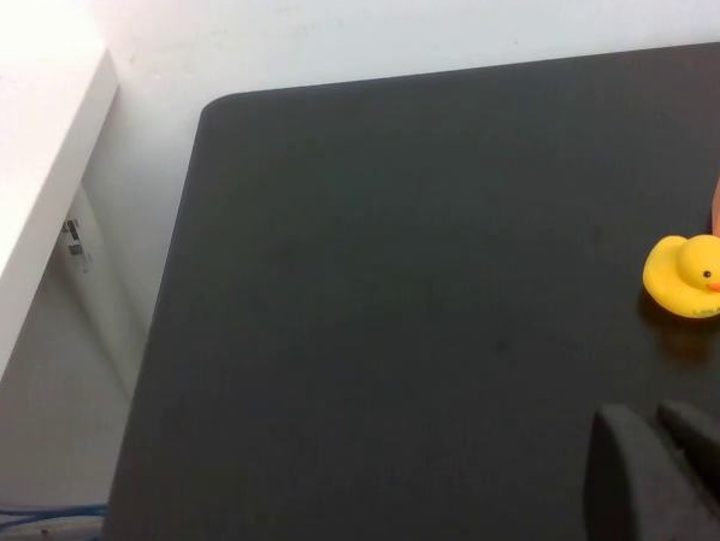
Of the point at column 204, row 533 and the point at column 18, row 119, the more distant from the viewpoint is the point at column 18, row 119.
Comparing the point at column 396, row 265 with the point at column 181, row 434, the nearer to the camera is the point at column 181, row 434.
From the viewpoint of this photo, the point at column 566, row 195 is 19in away.
